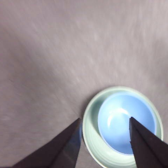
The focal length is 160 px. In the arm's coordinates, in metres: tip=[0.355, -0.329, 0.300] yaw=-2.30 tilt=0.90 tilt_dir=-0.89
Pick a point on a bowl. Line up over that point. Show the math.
Bowl: at (126, 120)
Where the gripper would land: (81, 158)
Error right in the picture ≈ 0.108 m
Error up in the picture ≈ 0.090 m
Picture right, in the arm's axes = (cos(yaw), sin(yaw)) = (cos(-2.30), sin(-2.30)) = (-0.666, -0.746)
Picture up, in the arm's axes = (-sin(yaw), cos(yaw)) = (0.746, -0.666)
Move = error right × picture right + error up × picture up = 0.108 × (-0.666, -0.746) + 0.090 × (0.746, -0.666) = (-0.005, -0.141) m
Target = tip + move = (0.355, -0.329) + (-0.005, -0.141) = (0.350, -0.470) m
Length of the move = √((-0.005)² + (-0.141)²) = 0.141 m
Already lined up (within 0.02 m)? 0.141 ≥ 0.02, so no
